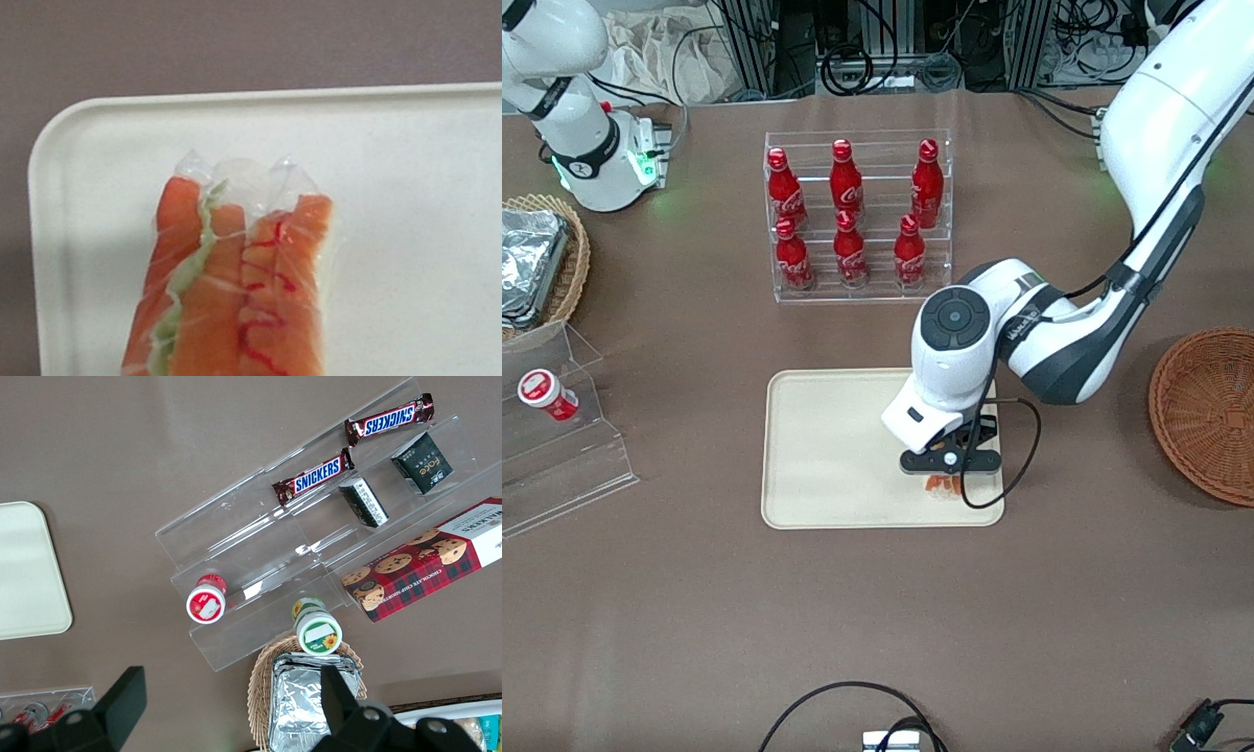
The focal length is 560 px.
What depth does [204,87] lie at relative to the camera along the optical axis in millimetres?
256

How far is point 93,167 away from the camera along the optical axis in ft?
0.84

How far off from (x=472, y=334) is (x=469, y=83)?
0.373 ft

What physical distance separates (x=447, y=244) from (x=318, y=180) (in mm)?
65

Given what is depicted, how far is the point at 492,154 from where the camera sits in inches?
9.70

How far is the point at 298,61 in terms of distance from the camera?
9.94 inches

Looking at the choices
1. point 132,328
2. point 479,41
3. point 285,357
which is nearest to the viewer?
point 285,357

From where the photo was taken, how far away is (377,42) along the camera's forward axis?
0.820 feet

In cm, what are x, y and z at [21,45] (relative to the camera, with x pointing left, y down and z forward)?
(10.4, -6.4, 26.1)

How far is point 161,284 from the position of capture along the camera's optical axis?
5.59 inches

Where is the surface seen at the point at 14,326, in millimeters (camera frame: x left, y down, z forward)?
(110, 65, 264)

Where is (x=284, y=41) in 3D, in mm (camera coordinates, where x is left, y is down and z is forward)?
(-15, -65, 253)

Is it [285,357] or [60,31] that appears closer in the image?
[285,357]

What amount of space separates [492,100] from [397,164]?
2.00 inches

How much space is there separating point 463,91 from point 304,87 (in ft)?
0.23

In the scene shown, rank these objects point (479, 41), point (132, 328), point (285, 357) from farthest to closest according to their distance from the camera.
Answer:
point (479, 41) > point (132, 328) > point (285, 357)

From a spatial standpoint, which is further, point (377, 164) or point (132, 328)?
point (377, 164)

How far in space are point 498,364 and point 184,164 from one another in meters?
0.17

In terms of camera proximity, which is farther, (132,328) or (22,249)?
(22,249)

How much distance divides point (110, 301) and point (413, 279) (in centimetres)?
13.8

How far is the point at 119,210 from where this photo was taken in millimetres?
256

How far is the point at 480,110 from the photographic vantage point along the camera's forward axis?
0.808 feet

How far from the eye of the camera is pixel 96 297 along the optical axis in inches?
10.14
